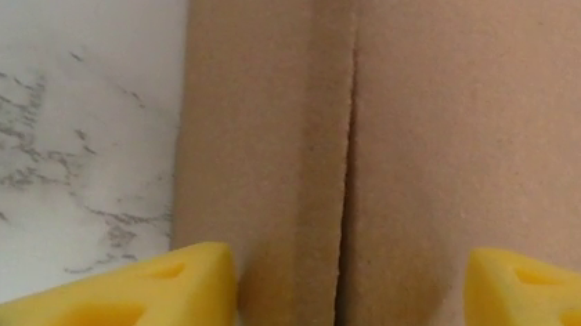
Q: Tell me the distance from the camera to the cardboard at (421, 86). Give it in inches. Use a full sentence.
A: From where the picture was taken, the cardboard at (421, 86) is about 3.8 in away.
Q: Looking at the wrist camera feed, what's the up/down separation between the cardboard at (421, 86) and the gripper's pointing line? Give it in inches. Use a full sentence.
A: Looking through the wrist camera, the vertical separation between the gripper's forward line and the cardboard at (421, 86) is 1.1 in up.
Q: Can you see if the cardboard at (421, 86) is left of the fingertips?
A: no
